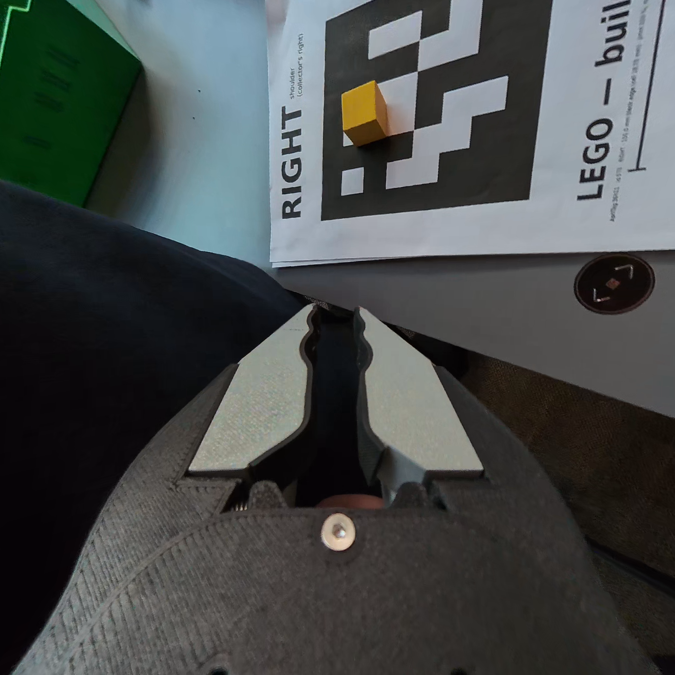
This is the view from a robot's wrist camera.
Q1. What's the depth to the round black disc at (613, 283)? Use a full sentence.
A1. The camera's distance to the round black disc at (613, 283) comes out to 0.165 meters.

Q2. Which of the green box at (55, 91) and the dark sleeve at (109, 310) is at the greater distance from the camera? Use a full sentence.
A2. Comparing the green box at (55, 91) with the dark sleeve at (109, 310), the object at greater depth is the green box.

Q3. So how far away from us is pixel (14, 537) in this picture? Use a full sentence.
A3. Pixel (14, 537) sits 0.100 meters from the camera.

